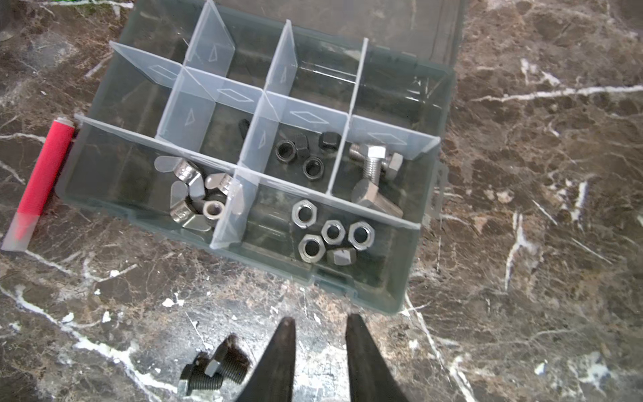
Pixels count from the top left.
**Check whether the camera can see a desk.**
yes

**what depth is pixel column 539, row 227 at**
21.9 centimeters

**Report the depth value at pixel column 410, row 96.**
23.4 centimeters

